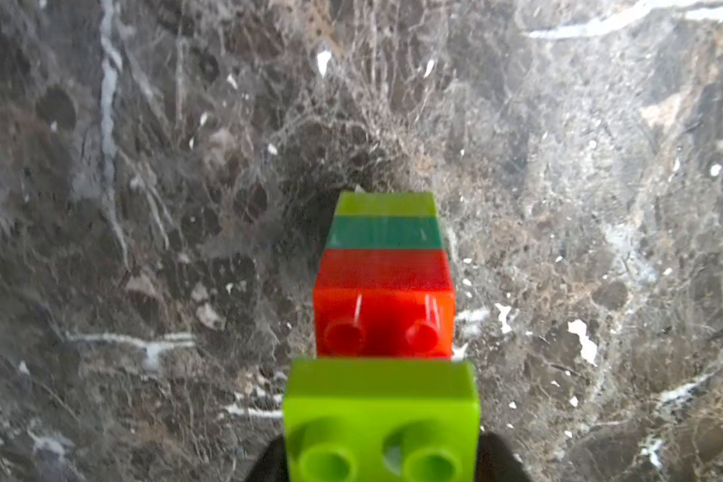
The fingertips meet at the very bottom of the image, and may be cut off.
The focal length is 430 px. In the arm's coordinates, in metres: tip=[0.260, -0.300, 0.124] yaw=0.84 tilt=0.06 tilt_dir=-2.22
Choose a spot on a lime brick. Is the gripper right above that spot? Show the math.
Lime brick: at (379, 419)
Going straight down, the gripper lands at: (379, 453)
Gap right in the picture ~ 0.001 m
Gap up in the picture ~ 0.025 m
Picture right, in the arm's axes = (cos(yaw), sin(yaw)) = (cos(0.84), sin(0.84)) = (0.667, 0.745)
Picture up, in the arm's axes = (-sin(yaw), cos(yaw)) = (-0.745, 0.667)
Move = gap right * picture right + gap up * picture up = 0.001 * (0.667, 0.745) + 0.025 * (-0.745, 0.667) = (-0.018, 0.017) m
New position = tip + move = (0.260, -0.300) + (-0.018, 0.017) = (0.242, -0.283) m
Length of the move = sqrt((-0.018)**2 + 0.017**2) = 0.025 m
Lined up (within 0.02 m)? 0.025 >= 0.02, so no
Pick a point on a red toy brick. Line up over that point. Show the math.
Red toy brick: at (383, 294)
Going straight down, the gripper lands at: (379, 453)
Gap right in the picture ~ 0.001 m
Gap up in the picture ~ 0.025 m
Picture right, in the arm's axes = (cos(yaw), sin(yaw)) = (cos(0.84), sin(0.84)) = (0.667, 0.745)
Picture up, in the arm's axes = (-sin(yaw), cos(yaw)) = (-0.745, 0.667)
Move = gap right * picture right + gap up * picture up = 0.001 * (0.667, 0.745) + 0.025 * (-0.745, 0.667) = (-0.018, 0.017) m
New position = tip + move = (0.260, -0.300) + (-0.018, 0.017) = (0.242, -0.283) m
Length of the move = sqrt((-0.018)**2 + 0.017**2) = 0.025 m
Lined up before moving (within 0.02 m)? 0.025 >= 0.02, so no
